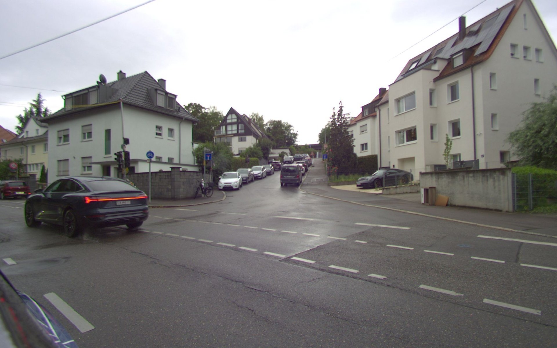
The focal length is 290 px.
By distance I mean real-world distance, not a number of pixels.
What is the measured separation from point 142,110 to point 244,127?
143ft

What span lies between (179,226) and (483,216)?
14.9m

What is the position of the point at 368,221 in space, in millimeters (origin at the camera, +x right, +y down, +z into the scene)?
(2949, 1476, 9008)

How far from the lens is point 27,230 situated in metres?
8.83

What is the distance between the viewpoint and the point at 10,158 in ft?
154

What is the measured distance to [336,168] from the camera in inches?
1181

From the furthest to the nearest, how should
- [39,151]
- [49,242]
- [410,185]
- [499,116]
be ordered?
[39,151] > [499,116] > [410,185] > [49,242]

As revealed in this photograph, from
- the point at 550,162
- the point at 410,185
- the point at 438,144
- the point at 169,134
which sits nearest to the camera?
the point at 550,162

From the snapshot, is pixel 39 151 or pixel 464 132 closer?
pixel 464 132

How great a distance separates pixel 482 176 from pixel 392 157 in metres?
18.0

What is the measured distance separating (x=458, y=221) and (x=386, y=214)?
7.52 ft

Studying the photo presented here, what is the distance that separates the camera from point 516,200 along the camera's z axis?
1015 cm

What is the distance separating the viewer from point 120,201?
6.94 m

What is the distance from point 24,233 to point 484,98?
1066 inches

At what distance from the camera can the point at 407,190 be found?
712 inches

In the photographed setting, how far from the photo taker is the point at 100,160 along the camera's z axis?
25.7 m

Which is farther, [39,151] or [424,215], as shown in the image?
[39,151]

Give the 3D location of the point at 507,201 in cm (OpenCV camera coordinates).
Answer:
(822, 98, 1022)

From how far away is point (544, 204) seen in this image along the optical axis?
10.5 meters

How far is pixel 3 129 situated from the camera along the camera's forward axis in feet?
188

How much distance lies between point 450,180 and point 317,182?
18.2 meters

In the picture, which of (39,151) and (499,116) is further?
(39,151)

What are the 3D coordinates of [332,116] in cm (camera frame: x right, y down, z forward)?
(656, -615, 3251)
